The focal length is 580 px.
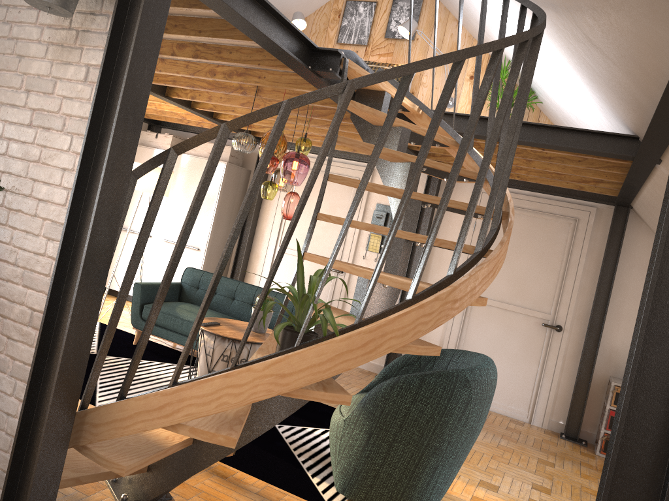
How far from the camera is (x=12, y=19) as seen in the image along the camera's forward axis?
2.51m

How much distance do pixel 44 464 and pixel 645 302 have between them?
6.79ft

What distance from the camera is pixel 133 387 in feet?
14.3

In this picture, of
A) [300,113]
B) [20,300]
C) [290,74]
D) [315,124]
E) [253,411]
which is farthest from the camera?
[315,124]

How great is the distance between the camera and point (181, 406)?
7.05 ft

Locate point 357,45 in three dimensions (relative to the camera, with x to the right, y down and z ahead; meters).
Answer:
(0.28, -2.19, 7.04)

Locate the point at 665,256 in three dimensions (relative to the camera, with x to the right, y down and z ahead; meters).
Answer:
(0.82, 0.07, 1.43)

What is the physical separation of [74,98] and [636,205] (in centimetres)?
498

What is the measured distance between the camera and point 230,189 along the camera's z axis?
718cm

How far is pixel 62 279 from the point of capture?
218cm

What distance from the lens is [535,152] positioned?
4540 millimetres

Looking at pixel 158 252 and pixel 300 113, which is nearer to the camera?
pixel 300 113

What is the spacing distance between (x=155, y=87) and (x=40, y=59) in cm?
306

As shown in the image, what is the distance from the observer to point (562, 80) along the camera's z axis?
14.2 feet

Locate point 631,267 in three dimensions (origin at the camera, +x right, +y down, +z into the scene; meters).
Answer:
(2.93, 0.41, 5.71)

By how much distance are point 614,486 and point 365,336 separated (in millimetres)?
991

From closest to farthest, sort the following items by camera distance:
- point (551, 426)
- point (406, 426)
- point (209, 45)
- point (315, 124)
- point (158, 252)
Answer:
1. point (406, 426)
2. point (209, 45)
3. point (315, 124)
4. point (551, 426)
5. point (158, 252)

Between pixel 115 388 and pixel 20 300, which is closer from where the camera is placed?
pixel 20 300

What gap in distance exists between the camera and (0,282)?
238cm

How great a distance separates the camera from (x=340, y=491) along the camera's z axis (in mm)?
3285

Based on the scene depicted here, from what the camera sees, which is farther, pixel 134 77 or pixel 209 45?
pixel 209 45

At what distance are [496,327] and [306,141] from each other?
10.1 ft

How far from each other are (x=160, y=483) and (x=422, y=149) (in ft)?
6.39
